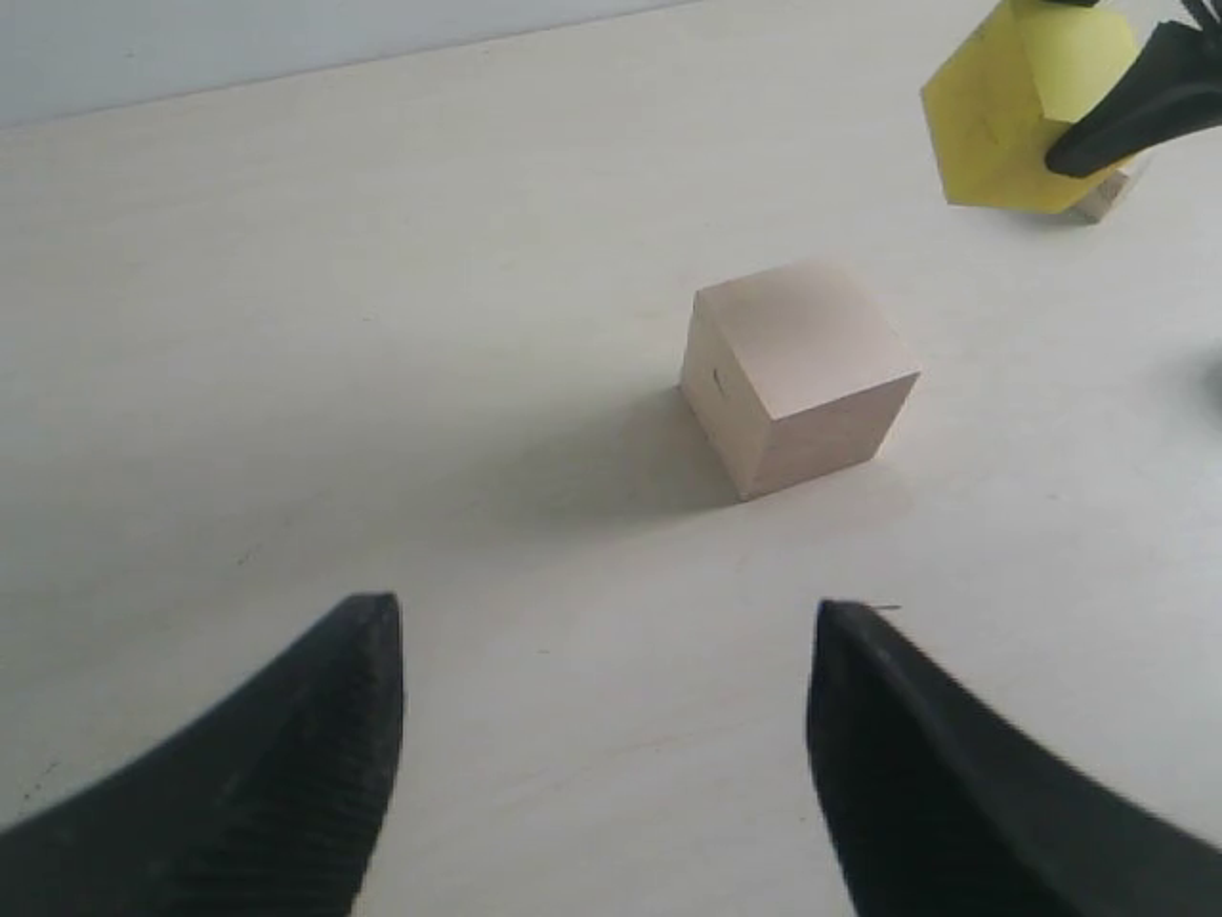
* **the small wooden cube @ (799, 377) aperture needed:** 11.0 cm
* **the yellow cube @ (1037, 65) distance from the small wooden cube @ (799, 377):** 15.7 cm
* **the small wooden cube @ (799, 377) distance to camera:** 42.5 cm
